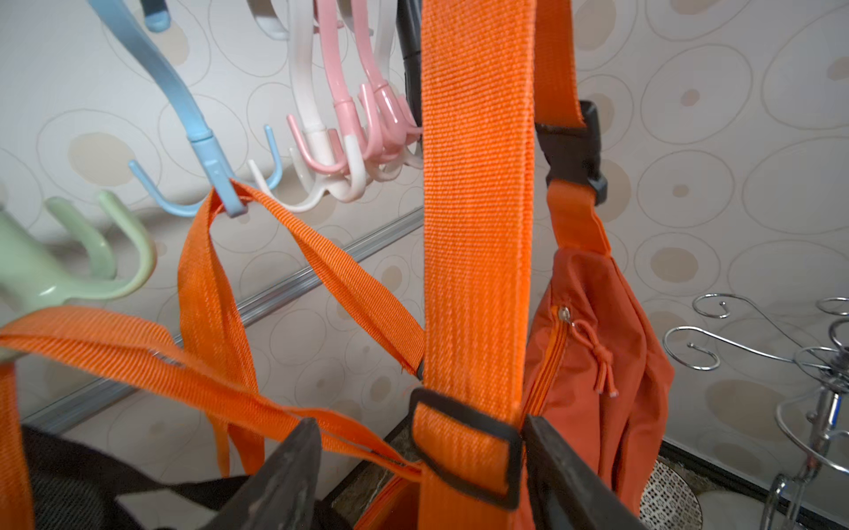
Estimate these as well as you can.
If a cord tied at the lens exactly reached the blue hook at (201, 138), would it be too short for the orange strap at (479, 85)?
no
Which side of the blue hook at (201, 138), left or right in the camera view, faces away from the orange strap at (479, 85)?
left
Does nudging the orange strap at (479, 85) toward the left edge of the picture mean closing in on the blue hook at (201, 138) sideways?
yes
